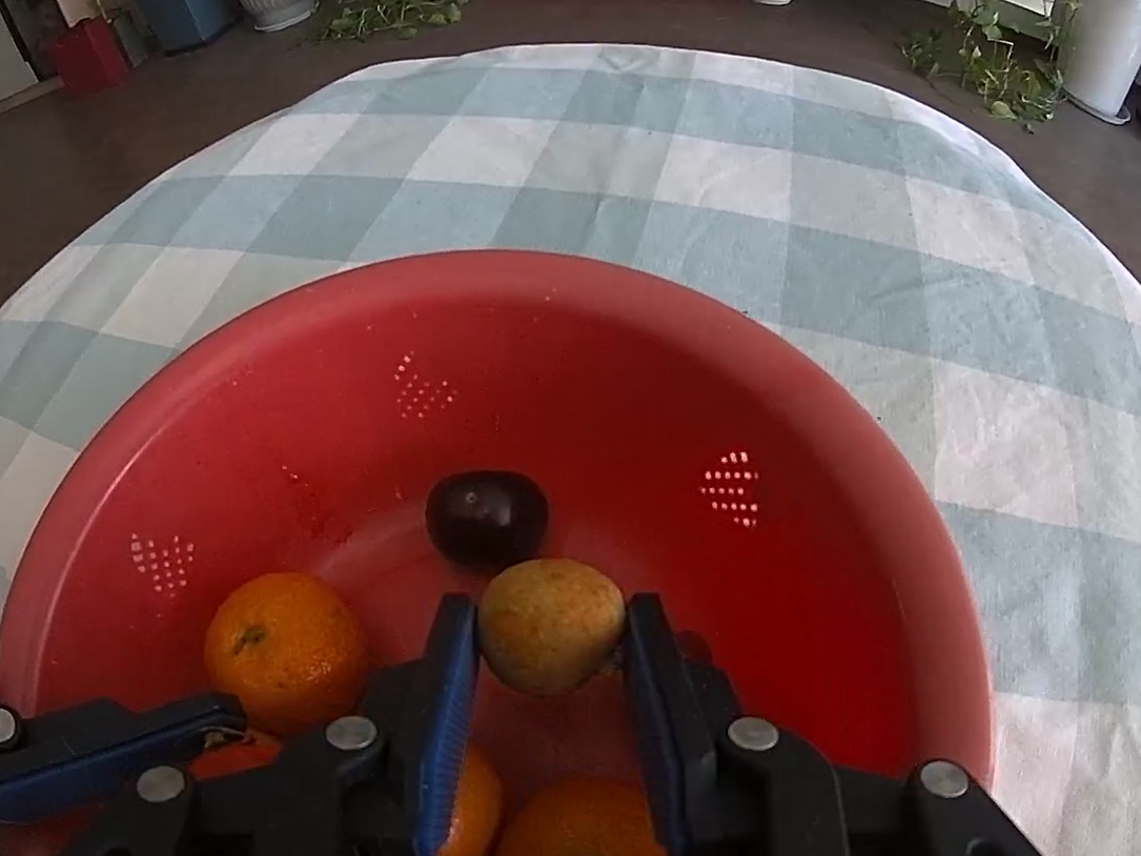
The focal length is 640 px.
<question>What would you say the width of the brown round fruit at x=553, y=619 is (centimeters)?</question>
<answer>Looks like 2.6 cm.</answer>
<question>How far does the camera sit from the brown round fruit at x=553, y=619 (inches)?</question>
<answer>The brown round fruit at x=553, y=619 sits about 4.4 in away.</answer>
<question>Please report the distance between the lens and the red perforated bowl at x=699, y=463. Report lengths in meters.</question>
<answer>It's 0.137 m away.</answer>
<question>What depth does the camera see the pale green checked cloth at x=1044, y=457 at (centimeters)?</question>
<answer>Close to 15.8 cm.</answer>
